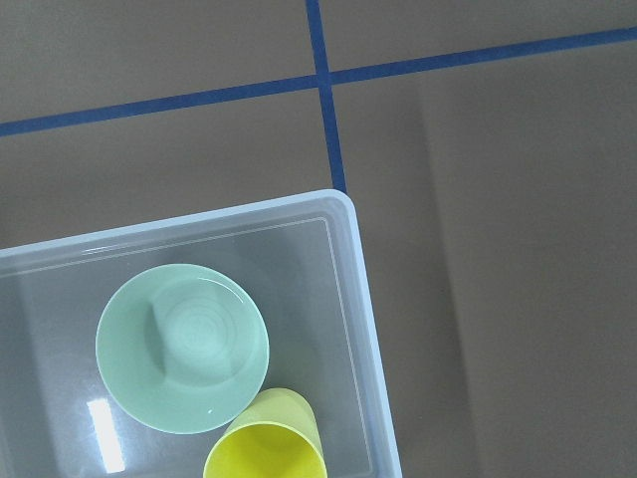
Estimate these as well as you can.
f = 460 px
In this picture, how far from the camera is pixel (171, 61) in cm? A rough figure will do. Just the number.
Answer: 35
depth of pixel (258, 369)
I need it in cm. A rough figure will do. Just the number.
Answer: 34
How far into the scene is pixel (222, 133), counting from the camera in cm? A rough figure will do. Just the number.
Answer: 35
I need the actual distance from pixel (171, 61) to pixel (512, 294), not the on-screen one. I need it in cm. A rough figure will do. Just the number.
Answer: 32
